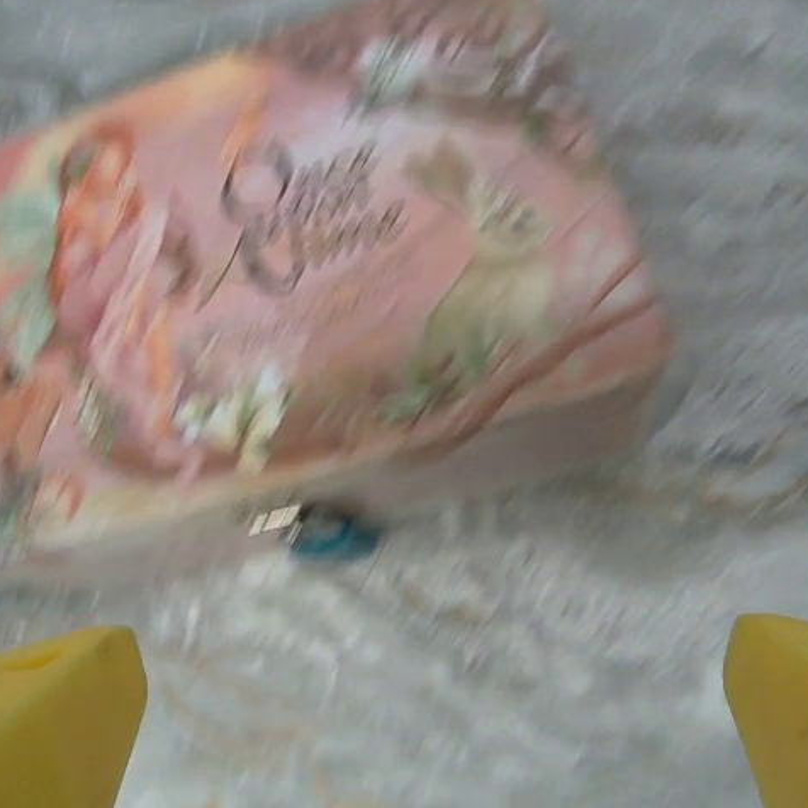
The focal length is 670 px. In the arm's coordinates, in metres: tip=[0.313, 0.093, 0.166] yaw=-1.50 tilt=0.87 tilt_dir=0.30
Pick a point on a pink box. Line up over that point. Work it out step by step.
Pink box: at (274, 299)
Where the gripper would land: (547, 666)
Error right in the image ≈ -0.068 m
Error up in the image ≈ 0.107 m
Image right, in the arm's axes = (cos(yaw), sin(yaw)) = (cos(-1.50), sin(-1.50)) = (0.071, -0.997)
Image up, in the arm's axes = (-sin(yaw), cos(yaw)) = (0.997, 0.071)
Move = error right × image right + error up × image up = -0.068 × (0.071, -0.997) + 0.107 × (0.997, 0.071) = (0.102, 0.075) m
New position = tip + move = (0.313, 0.093) + (0.102, 0.075) = (0.415, 0.168) m
Distance to move = √(0.102² + 0.075²) = 0.127 m
Lined up to begin with (within 0.02 m)? 0.127 ≥ 0.02, so no
